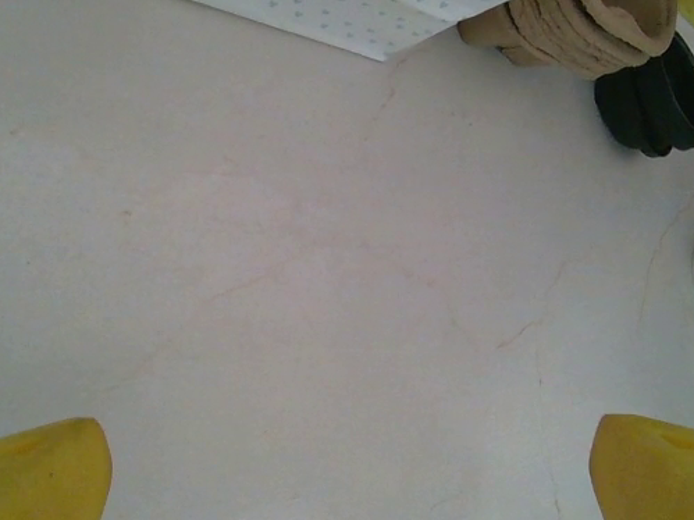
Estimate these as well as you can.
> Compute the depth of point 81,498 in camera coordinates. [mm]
87
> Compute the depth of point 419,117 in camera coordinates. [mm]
281
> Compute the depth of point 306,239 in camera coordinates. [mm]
236
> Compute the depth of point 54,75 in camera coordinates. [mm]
180
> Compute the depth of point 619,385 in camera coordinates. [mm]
380
